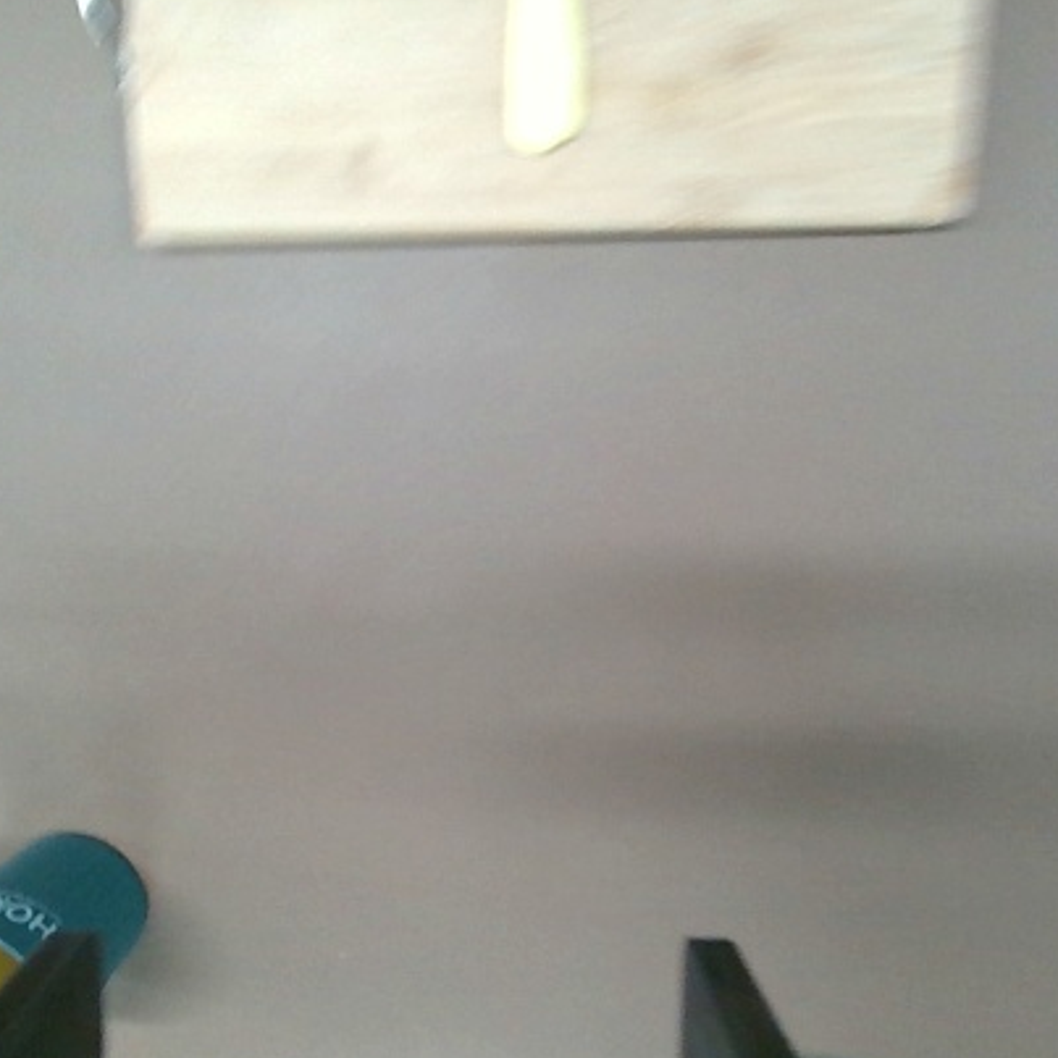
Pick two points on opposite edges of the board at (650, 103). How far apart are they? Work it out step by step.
Actual size ≈ 34.5 cm
Edges: (122, 103), (983, 103)
Size in the image = 983 − 122 = 861 px
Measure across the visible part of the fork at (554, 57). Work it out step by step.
Actual size ≈ 3.2 cm
Edges: (502, 57), (586, 57)
Size in the image = 586 − 502 = 84 px
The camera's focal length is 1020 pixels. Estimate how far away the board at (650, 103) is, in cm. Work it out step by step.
Distance = focal length × actual size ÷ size in the image = 1020 × 34.5 ÷ 861 = 40.9 cm
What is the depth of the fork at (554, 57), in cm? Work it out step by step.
Distance = focal length × actual size ÷ size in the image = 1020 × 3.2 ÷ 84 = 38.9 cm
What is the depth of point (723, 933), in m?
0.475
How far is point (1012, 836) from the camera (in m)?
0.445
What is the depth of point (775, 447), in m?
0.425
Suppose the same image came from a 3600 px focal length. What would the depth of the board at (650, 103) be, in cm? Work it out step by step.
Distance = focal length × actual size ÷ size in the image = 3600 × 34.5 ÷ 861 = 144.3 cm
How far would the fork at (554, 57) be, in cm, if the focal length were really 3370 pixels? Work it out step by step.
Distance = focal length × actual size ÷ size in the image = 3370 × 3.2 ÷ 84 = 128.4 cm
